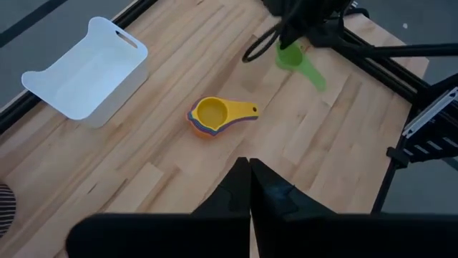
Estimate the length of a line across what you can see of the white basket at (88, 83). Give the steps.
True size ≈ 14.7 cm
Opposite edges: (69, 50), (122, 104)
Size in pixels = √((122 - 69)² + (104 - 50)²) = 76 px
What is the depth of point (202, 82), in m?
0.549
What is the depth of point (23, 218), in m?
0.407
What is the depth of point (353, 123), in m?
0.591
